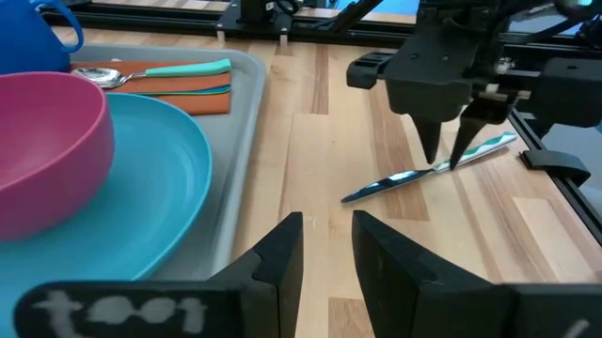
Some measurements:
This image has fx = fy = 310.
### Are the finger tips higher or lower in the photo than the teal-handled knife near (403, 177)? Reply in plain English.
The finger tips are lower in the photo.

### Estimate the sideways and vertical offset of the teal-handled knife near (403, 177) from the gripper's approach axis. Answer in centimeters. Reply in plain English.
Move 8.7cm right and 5.2cm down.

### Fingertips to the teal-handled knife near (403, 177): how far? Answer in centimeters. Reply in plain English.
About 20.8cm from the teal-handled knife near (403, 177).

